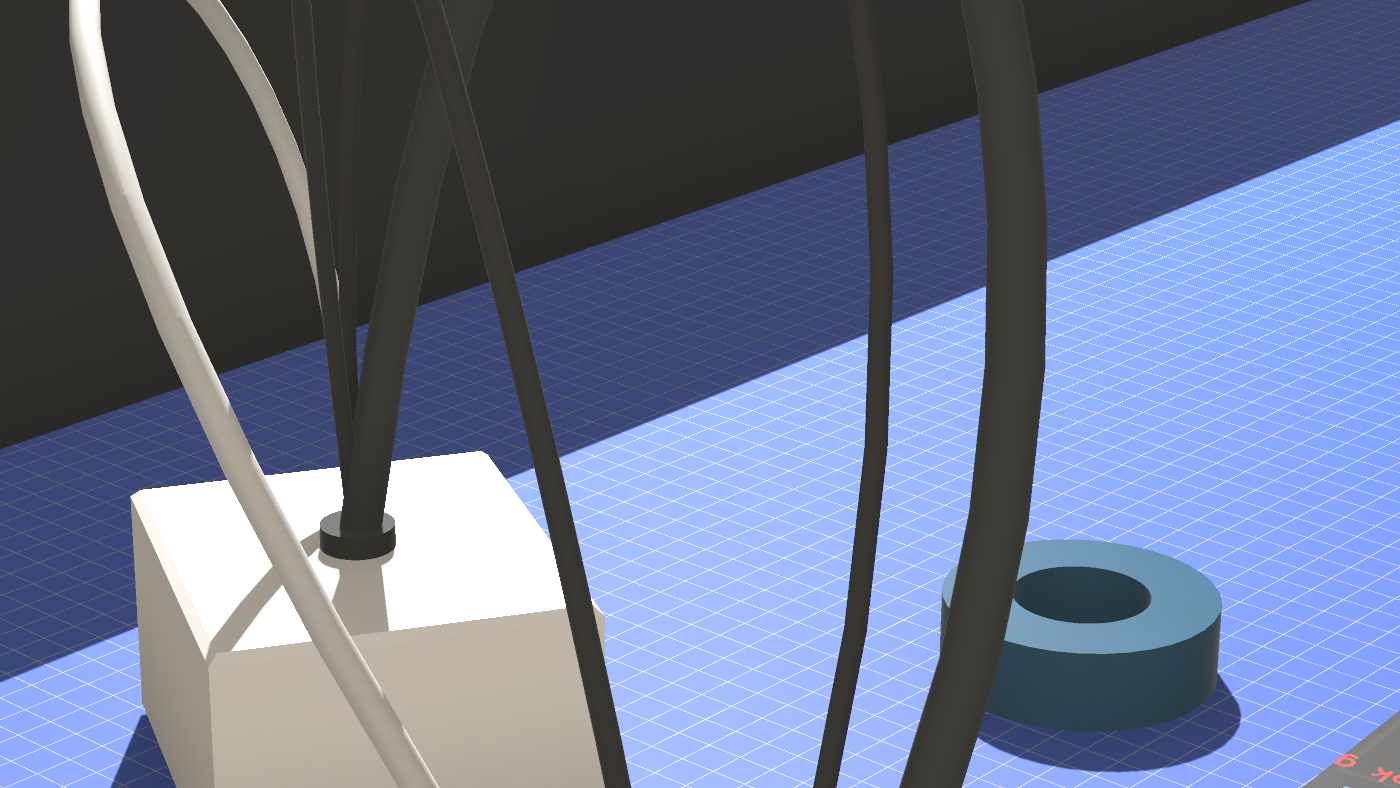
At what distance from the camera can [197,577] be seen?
0.707m

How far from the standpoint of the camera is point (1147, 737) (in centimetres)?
76.2

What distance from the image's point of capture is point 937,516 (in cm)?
87.8

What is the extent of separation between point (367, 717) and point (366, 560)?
218 mm

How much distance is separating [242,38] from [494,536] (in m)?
0.117

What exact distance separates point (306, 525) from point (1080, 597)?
18.9cm

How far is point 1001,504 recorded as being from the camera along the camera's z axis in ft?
1.614

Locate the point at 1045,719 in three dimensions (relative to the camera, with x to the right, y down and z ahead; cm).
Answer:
(7.7, 7.2, 76.5)

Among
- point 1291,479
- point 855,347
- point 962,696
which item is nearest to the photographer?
point 962,696

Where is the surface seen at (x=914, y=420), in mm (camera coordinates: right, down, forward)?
(59, 7, 942)

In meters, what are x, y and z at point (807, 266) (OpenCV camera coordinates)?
(0.033, -0.039, 1.064)

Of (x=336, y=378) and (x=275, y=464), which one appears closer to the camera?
(x=336, y=378)

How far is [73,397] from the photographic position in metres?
0.965

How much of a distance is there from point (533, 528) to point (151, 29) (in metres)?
0.282

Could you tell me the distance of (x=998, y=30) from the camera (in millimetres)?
495

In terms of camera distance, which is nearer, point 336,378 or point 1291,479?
point 336,378

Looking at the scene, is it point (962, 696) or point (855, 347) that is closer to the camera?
point (962, 696)

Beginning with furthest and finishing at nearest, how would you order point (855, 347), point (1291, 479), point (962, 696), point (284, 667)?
point (855, 347), point (1291, 479), point (284, 667), point (962, 696)

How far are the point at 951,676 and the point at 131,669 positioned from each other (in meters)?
0.340

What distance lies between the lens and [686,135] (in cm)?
114.0

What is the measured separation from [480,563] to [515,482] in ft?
0.604

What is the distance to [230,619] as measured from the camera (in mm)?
687

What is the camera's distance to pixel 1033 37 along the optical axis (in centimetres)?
127.9
